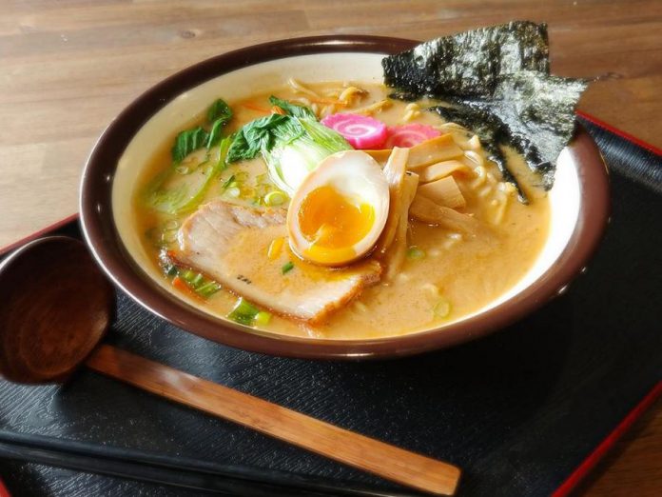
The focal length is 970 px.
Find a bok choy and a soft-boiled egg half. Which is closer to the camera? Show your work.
Bok choy: at (287, 144), depth ≈ 45.2 cm
Soft-boiled egg half: at (339, 209), depth ≈ 40.8 cm
Comparison: 40.8 < 45.2
Answer: soft-boiled egg half
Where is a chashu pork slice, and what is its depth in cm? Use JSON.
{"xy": [262, 273], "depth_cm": 39.8}
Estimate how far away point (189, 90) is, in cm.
46.2
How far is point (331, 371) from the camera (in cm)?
37.8
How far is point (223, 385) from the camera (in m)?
0.373
